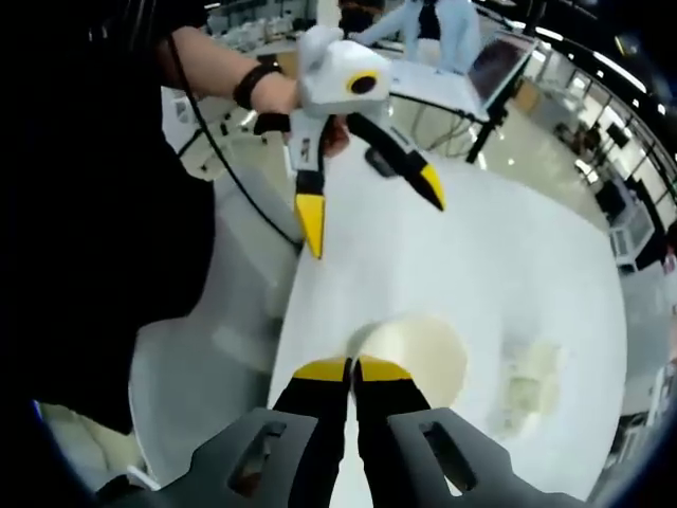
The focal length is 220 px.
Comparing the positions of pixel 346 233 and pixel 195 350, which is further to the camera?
pixel 346 233

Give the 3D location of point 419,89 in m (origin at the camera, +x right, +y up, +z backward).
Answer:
(0.159, 0.386, -0.390)

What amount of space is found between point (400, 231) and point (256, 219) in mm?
236

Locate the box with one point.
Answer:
[529,386]

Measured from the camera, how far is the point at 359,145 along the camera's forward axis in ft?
1.582

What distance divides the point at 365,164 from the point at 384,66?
1.070 ft

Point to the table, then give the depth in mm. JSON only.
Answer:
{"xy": [508, 243], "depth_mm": 392}

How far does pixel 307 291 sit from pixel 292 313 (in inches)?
1.57

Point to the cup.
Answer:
(423, 355)

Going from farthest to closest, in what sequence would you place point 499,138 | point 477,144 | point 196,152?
point 499,138
point 196,152
point 477,144

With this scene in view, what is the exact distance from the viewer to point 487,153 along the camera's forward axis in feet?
6.141

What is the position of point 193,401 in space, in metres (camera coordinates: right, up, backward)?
(-0.184, -0.169, -0.174)

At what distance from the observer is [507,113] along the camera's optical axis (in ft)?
1.353

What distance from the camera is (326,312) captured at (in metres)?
0.313

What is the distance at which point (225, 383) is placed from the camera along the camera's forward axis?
226 millimetres

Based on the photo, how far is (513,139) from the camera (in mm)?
2164

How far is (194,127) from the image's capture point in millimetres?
1455

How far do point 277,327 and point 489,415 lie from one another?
37.7 cm

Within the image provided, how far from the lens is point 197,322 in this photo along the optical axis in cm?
20.8

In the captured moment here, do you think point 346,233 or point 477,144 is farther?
point 477,144
